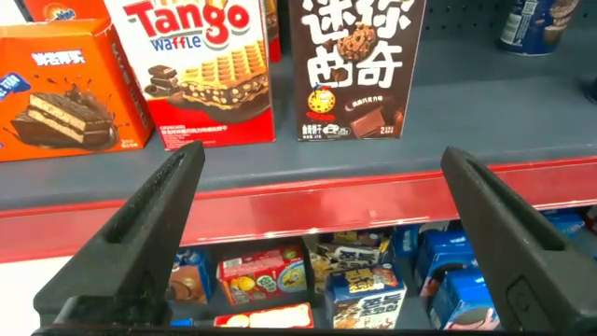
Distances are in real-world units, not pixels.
The direct distance between point (85, 18) and point (96, 77) works out to 199 millimetres.
The camera is separated from point (14, 220) by 209 millimetres.
From where the picture was taken, point (26, 191) is about 223 millimetres away.
The camera depth at point (258, 92) is 221 millimetres.
